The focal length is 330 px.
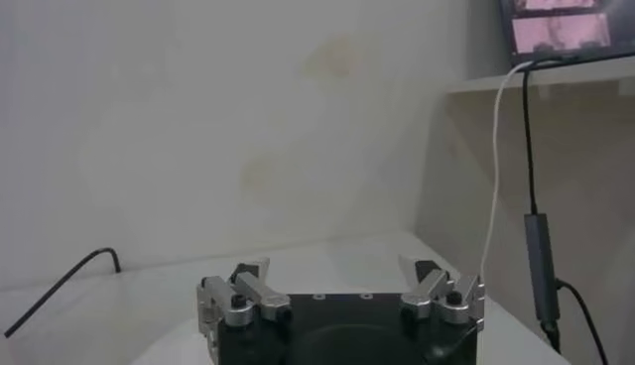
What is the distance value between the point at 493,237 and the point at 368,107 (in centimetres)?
38.7

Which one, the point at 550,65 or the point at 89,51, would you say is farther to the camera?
the point at 89,51

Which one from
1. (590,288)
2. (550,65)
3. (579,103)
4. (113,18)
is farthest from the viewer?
(590,288)

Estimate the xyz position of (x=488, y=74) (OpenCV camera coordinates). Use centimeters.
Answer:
(32.0, -21.6, 61.6)

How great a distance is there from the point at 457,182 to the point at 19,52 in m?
0.77

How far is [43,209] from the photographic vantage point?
1.735 ft

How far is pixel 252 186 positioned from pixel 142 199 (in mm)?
184

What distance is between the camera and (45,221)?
1.744ft

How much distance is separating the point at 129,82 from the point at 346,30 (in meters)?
0.36

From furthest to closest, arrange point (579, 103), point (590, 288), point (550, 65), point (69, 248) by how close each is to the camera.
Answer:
point (590, 288) → point (579, 103) → point (69, 248) → point (550, 65)

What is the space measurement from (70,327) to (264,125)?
394 millimetres

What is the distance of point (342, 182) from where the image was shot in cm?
60.5

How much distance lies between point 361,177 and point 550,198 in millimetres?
425

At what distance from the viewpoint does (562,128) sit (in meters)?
0.66

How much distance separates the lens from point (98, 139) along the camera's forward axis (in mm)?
524

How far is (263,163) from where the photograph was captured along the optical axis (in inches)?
22.52

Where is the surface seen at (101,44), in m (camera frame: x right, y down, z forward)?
(-0.337, -0.223, 0.498)

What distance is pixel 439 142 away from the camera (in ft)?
2.05

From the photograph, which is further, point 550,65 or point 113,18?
point 113,18

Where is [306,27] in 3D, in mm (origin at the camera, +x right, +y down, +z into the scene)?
(-24, -269, 542)

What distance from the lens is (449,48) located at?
1.947 feet

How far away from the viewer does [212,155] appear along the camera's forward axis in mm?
555

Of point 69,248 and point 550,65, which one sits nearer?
point 550,65
